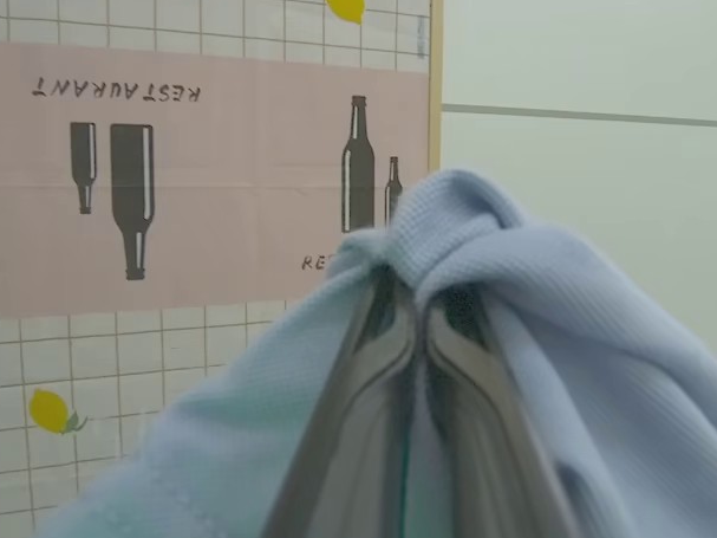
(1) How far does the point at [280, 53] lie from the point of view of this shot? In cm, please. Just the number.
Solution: 69.8
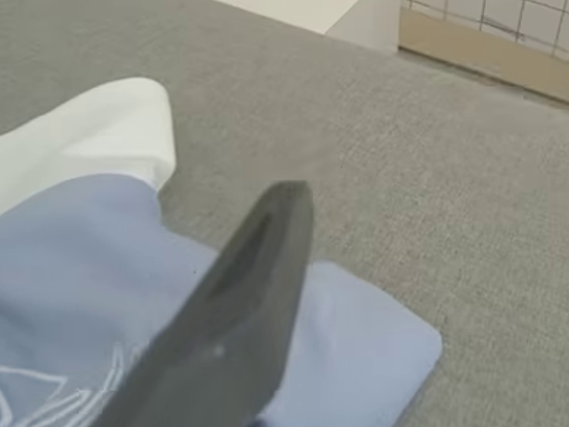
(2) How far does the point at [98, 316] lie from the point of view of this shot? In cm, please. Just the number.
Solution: 21.9
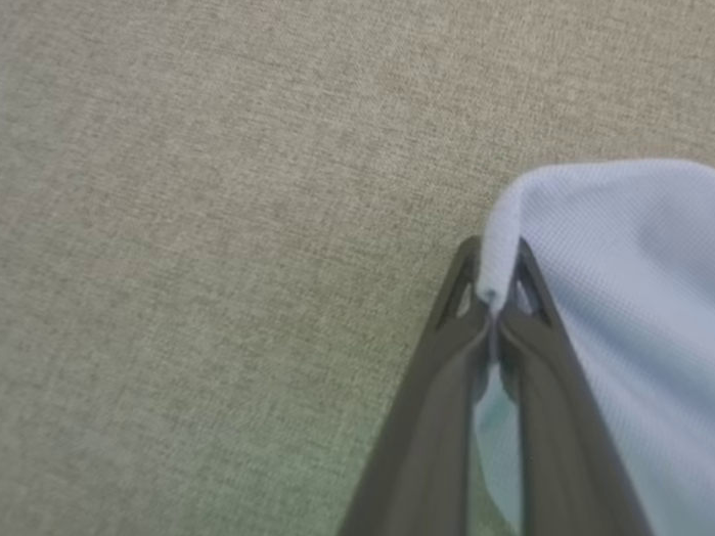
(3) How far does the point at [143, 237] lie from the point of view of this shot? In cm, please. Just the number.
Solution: 14.5
